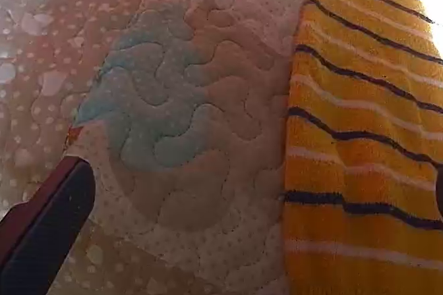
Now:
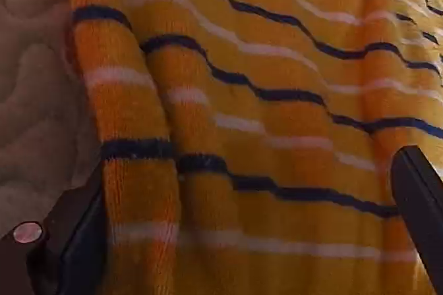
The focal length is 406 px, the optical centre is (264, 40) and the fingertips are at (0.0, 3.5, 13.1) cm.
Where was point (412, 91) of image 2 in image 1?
out of view
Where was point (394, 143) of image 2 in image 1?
out of view
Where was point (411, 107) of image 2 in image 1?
out of view
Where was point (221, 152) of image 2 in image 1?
[396, 202]
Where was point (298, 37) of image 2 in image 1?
out of view
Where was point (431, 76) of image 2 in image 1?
out of view
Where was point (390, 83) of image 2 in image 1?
out of view
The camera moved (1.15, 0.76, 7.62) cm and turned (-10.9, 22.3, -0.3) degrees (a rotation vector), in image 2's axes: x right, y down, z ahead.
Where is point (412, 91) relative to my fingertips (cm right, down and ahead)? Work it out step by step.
In image 1: out of view, so can't triangulate
Estimated depth: about 18.5 cm
Right of the camera: about 7.1 cm
Down from the camera: about 2.5 cm
Offset = (right, down, depth) - fingertips = (7.1, 2.5, 18.5) - (0.0, 3.5, 13.1) = (7.1, -1.0, 5.4) cm
Would the fingertips close on that exact spot? no
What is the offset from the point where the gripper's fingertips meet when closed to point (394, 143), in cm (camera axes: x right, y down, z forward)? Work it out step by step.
In image 1: out of view, so can't triangulate
Estimated depth: about 16.8 cm
Right of the camera: about 5.7 cm
Down from the camera: about 4.6 cm
Offset = (right, down, depth) - fingertips = (5.7, 4.6, 16.8) - (0.0, 3.5, 13.1) = (5.7, 1.1, 3.7) cm
Would the fingertips close on that exact spot? no
